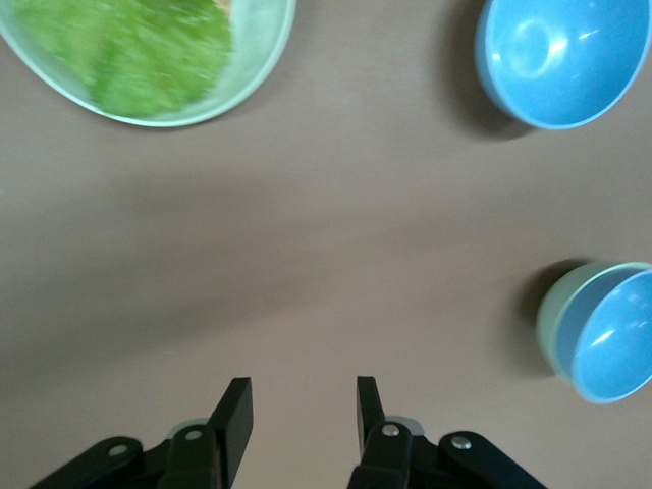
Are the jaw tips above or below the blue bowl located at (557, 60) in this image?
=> below
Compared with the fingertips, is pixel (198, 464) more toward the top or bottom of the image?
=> bottom
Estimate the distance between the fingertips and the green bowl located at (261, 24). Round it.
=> 0.27 metres
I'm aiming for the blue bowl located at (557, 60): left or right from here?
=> right
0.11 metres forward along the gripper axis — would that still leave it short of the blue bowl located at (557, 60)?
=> yes
